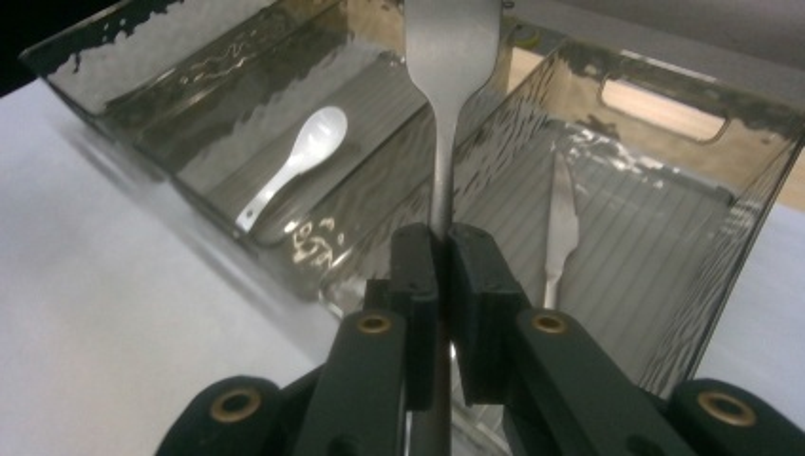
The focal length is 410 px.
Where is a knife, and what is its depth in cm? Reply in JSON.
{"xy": [559, 228], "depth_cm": 29.7}
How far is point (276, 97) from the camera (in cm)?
36.0
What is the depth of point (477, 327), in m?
0.07
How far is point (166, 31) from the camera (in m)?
0.45
